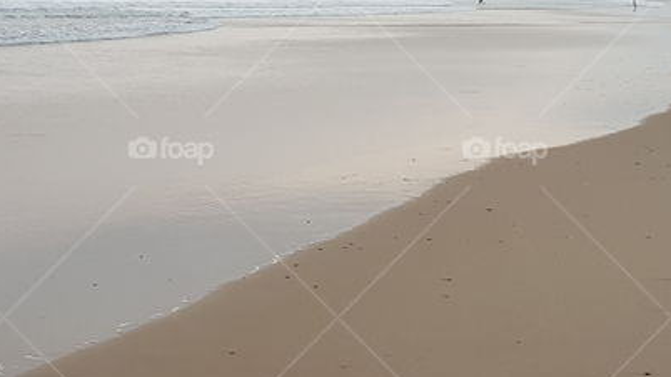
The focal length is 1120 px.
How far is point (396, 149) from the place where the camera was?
11505 millimetres

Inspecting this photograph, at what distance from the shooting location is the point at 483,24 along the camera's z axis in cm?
4550

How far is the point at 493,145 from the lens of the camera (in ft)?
37.4

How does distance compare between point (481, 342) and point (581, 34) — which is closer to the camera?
point (481, 342)

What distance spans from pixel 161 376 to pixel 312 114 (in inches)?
370

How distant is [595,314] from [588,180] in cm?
376

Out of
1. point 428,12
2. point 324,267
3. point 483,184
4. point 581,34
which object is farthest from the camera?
point 428,12

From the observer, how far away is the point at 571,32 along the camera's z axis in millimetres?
37715

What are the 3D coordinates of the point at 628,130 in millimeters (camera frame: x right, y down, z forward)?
(3319, -643, 12450)

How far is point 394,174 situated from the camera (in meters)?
10.0

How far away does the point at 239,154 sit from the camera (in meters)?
11.3

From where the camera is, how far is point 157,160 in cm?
1082

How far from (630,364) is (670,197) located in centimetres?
384

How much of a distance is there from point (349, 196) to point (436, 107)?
621 cm

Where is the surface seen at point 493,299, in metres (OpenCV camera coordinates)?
(0.86, 0.61, 6.13)

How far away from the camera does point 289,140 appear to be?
12.1 meters

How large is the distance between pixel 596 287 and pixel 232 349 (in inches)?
82.6

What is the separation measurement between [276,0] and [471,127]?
67293 mm

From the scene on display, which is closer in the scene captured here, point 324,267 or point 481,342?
point 481,342

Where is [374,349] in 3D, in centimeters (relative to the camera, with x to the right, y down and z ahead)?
(19, 76, 543)

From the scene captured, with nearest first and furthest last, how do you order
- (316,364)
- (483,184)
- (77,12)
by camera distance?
(316,364) < (483,184) < (77,12)

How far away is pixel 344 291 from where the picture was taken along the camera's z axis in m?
6.40

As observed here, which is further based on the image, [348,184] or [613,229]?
[348,184]
